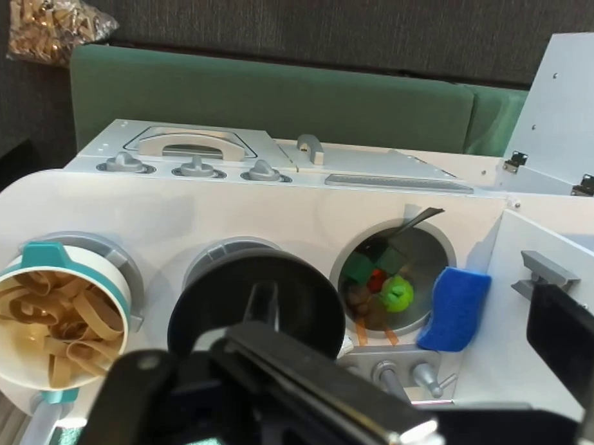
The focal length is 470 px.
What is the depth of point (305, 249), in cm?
52.7
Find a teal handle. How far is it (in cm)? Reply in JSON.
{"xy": [44, 253], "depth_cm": 38.3}
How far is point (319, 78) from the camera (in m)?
0.859
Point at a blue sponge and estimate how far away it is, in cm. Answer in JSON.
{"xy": [461, 287], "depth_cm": 57.4}
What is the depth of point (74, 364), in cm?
42.9
